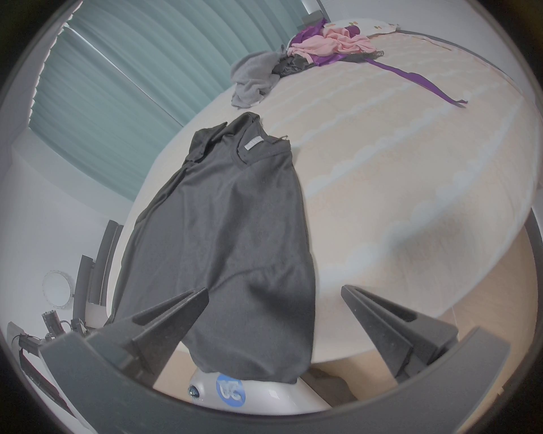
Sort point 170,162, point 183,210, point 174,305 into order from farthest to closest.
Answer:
point 170,162 > point 183,210 > point 174,305

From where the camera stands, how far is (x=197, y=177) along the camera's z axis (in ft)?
0.91

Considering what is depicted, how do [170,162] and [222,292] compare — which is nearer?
[222,292]

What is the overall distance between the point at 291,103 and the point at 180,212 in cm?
30.6

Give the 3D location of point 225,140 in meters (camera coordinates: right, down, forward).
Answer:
(-0.095, -0.161, 0.278)

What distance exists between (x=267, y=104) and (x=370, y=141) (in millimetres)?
267

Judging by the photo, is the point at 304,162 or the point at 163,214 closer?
the point at 304,162

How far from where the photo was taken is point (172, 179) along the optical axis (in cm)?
34.5

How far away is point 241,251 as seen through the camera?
0.14 metres

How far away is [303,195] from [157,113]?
1.90 m

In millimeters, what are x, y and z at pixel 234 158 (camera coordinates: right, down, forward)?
(-59, -96, 227)

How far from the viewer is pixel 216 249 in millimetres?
155

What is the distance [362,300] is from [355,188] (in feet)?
0.29

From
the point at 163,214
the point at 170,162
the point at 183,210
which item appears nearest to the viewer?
the point at 183,210

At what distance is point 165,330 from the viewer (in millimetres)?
47

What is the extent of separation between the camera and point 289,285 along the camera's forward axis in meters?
0.11

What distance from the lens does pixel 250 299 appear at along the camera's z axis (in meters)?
0.12

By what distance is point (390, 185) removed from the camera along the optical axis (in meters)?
0.10

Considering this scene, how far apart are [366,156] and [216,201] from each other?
0.20m

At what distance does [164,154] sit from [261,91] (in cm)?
97.8

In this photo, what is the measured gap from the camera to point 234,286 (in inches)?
5.06

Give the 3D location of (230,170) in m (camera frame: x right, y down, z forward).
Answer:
(-0.066, -0.076, 0.227)
